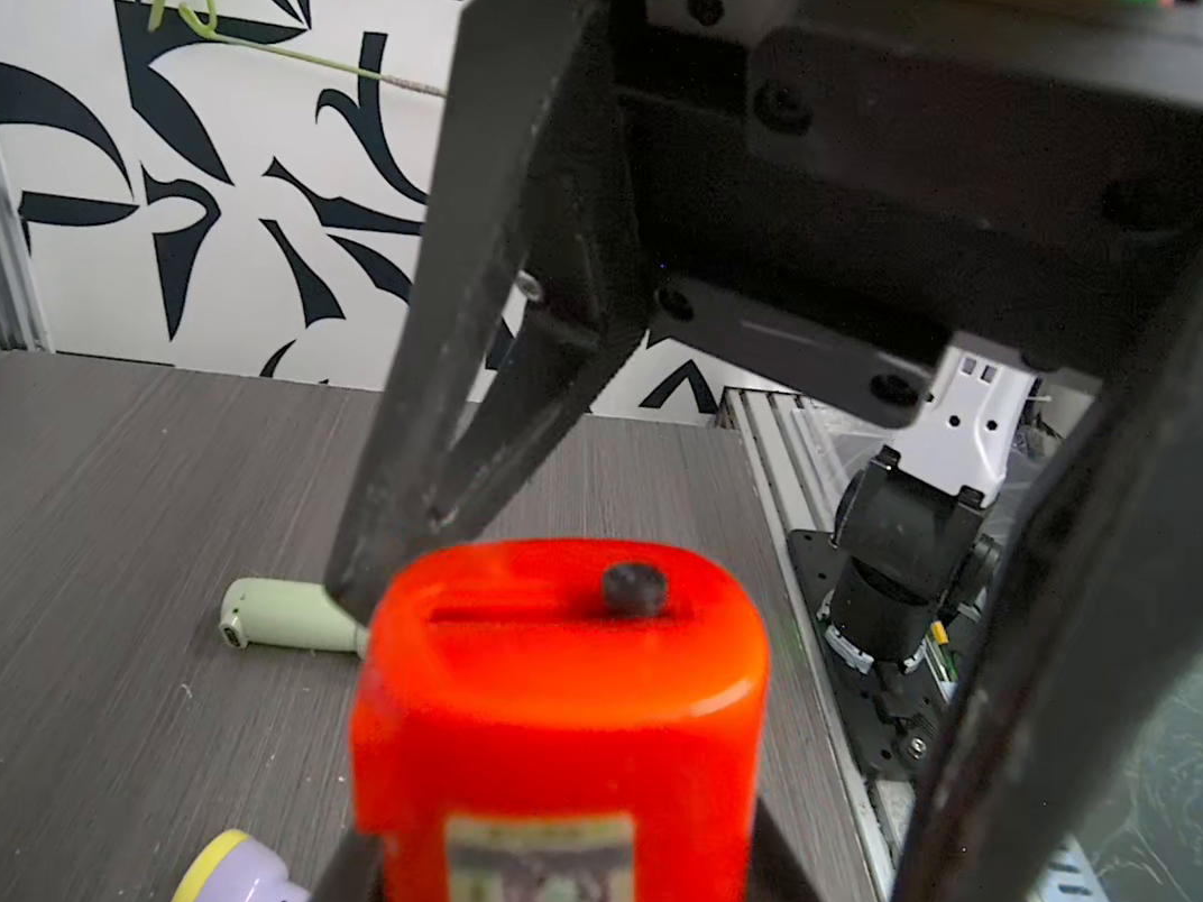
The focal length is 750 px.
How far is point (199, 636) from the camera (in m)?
0.487
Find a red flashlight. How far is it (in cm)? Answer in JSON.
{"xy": [558, 724], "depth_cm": 5.8}
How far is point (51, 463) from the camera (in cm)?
60.8
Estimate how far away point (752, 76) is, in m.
0.092
